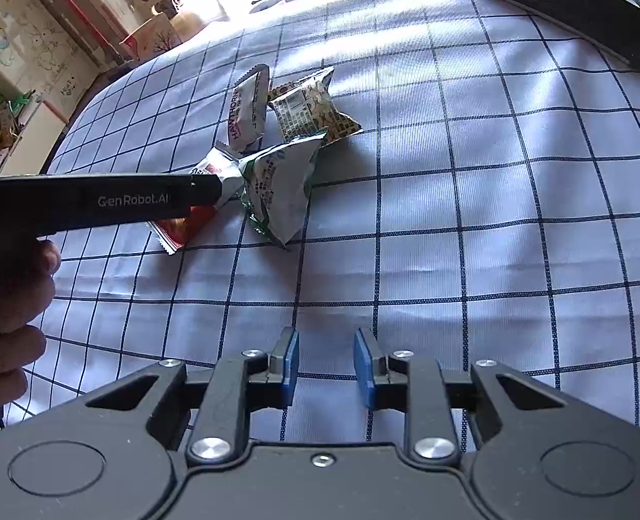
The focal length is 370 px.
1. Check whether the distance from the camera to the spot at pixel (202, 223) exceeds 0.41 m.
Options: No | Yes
No
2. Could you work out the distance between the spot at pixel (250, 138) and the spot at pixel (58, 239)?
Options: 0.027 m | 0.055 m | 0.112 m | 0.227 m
0.227 m
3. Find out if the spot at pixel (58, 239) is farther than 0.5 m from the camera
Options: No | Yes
No
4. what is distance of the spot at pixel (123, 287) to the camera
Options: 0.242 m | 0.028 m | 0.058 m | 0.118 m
0.242 m
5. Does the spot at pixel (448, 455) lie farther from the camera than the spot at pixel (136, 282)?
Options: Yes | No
No
